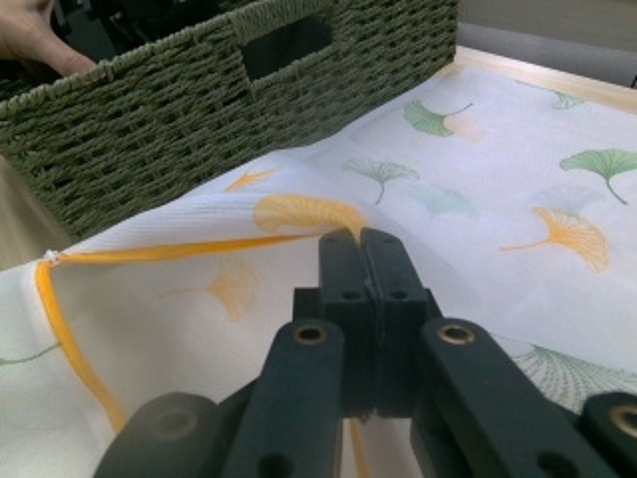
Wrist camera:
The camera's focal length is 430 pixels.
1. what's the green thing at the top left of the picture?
a woven basket
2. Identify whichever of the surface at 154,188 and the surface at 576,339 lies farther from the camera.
surface at 154,188
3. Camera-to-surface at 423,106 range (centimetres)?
37.8
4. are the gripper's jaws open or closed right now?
the gripper is closed, with its two jaws pressed together.
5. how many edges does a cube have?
twelve
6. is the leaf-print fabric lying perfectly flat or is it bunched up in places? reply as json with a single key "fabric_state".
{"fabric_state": "bunched up in places"}
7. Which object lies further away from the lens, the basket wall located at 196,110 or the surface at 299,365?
basket wall located at 196,110
